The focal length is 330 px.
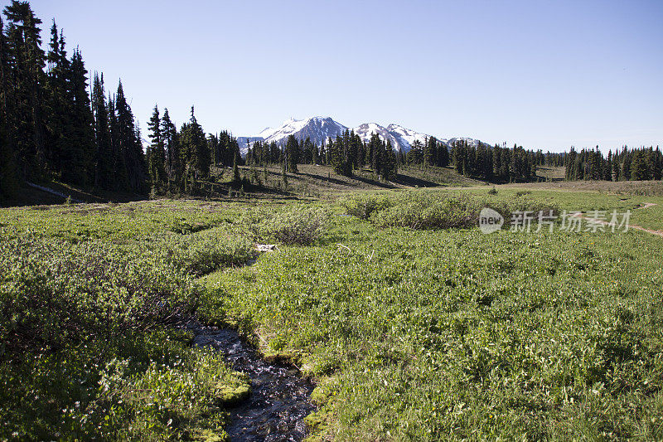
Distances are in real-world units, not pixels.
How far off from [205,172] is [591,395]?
7796 cm

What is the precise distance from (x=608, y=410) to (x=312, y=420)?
5335 mm

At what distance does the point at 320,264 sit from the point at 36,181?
4888cm

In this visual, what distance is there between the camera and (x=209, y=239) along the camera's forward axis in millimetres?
18453

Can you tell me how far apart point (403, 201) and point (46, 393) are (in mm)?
27560

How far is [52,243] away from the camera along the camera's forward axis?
13.9 m

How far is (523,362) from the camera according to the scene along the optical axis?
22.9 feet

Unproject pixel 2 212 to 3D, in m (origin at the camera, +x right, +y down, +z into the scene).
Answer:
(-24.78, -0.62, 24.52)

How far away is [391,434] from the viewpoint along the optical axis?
18.2 ft

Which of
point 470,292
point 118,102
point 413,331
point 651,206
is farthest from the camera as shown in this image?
point 118,102

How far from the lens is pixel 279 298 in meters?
10.9

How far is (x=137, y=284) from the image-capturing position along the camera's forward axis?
31.1ft

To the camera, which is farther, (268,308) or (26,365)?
(268,308)

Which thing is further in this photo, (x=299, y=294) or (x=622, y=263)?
(x=622, y=263)

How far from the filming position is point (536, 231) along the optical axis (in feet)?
74.3

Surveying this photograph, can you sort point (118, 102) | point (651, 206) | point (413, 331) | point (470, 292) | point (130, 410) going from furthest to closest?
point (118, 102) > point (651, 206) > point (470, 292) > point (413, 331) > point (130, 410)

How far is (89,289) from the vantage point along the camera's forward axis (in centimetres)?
857

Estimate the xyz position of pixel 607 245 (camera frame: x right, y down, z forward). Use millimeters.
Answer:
(15487, 1347, 18219)

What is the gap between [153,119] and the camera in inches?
2640

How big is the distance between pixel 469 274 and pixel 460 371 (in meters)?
6.15

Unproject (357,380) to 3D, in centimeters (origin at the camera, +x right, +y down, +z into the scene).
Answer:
(57, 346, 707)

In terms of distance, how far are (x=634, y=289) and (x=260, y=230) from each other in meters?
17.1
